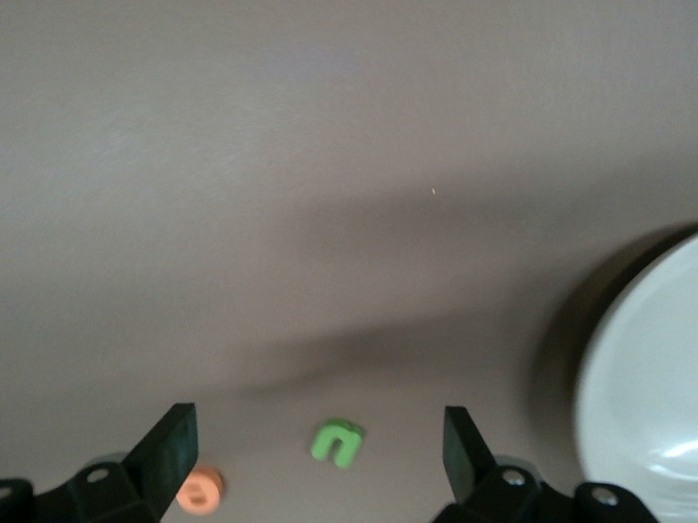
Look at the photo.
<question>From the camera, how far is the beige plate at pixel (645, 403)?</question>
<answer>9 inches.</answer>
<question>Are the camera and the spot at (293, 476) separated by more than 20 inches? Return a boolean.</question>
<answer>False</answer>
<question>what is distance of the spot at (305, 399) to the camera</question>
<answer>9 inches.</answer>
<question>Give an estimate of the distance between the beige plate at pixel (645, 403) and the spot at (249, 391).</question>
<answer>9 inches.</answer>
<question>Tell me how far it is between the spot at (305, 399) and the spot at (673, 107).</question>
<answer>10 inches.</answer>
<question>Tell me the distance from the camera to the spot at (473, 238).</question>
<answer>9 inches.</answer>
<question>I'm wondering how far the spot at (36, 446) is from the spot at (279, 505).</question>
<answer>6 inches.</answer>
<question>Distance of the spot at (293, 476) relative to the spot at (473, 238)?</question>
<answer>7 inches.</answer>
